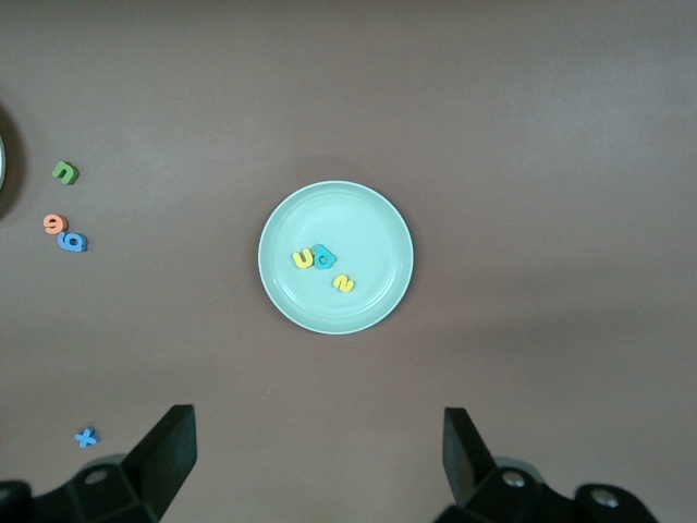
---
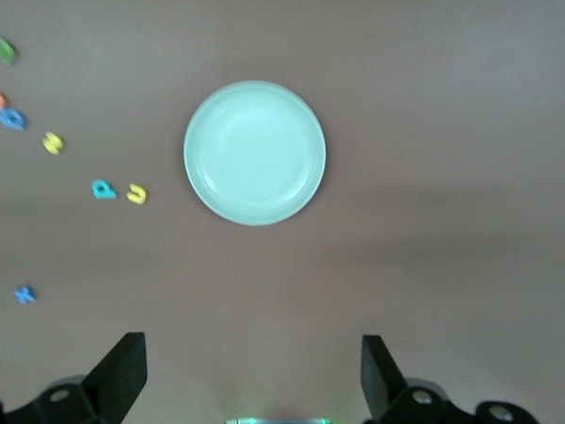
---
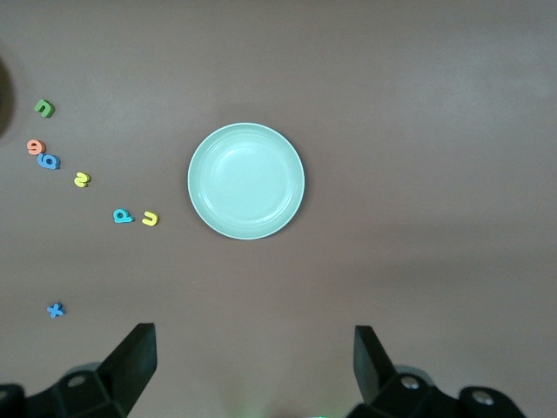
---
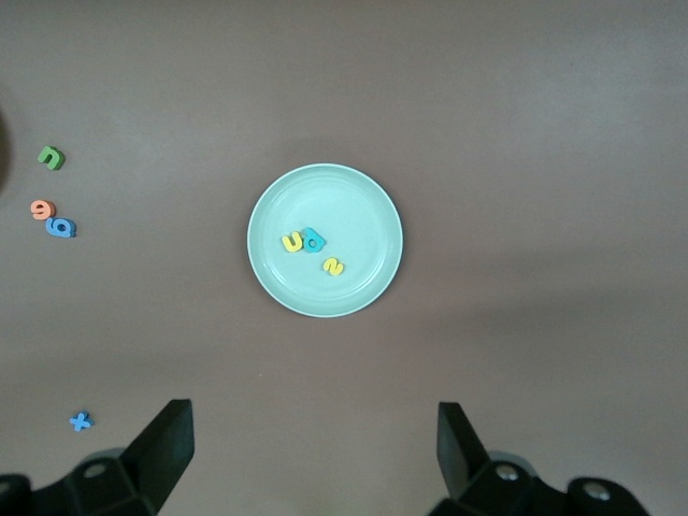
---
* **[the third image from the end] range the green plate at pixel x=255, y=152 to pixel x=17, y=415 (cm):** 45.0
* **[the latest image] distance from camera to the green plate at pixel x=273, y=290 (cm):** 55.0
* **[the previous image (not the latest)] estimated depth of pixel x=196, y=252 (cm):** 62.1
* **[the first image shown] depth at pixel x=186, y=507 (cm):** 62.4
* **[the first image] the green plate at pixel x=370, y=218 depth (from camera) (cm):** 54.7
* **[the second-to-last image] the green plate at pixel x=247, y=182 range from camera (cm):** 59.0
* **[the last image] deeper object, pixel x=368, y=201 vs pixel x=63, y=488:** pixel x=368, y=201
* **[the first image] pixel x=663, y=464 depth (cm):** 60.4
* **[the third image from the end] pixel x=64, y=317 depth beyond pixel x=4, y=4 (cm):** 13.0
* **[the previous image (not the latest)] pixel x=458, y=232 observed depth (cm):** 60.5
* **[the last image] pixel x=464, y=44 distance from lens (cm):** 51.3
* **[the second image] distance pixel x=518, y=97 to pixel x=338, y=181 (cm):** 27.8
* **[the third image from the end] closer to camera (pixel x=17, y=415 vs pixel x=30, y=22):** pixel x=17, y=415
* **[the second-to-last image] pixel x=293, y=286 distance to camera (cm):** 62.8
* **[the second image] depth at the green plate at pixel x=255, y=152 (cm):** 53.0
